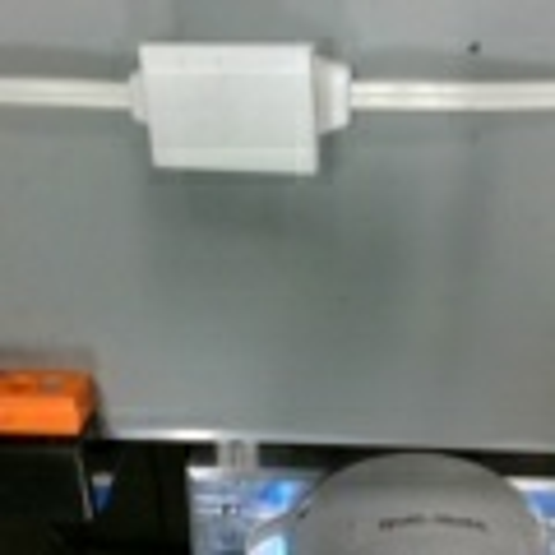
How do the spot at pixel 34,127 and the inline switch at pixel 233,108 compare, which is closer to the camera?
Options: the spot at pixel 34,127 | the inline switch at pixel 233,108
the inline switch at pixel 233,108
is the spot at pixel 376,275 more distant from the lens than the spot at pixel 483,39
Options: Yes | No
Yes
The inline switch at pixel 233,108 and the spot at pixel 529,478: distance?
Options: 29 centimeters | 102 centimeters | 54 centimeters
29 centimeters
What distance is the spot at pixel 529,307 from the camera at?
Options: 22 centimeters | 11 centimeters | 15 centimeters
22 centimeters
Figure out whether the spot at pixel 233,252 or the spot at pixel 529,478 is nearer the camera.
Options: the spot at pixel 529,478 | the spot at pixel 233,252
the spot at pixel 233,252
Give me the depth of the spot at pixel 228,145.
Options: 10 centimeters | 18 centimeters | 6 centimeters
18 centimeters
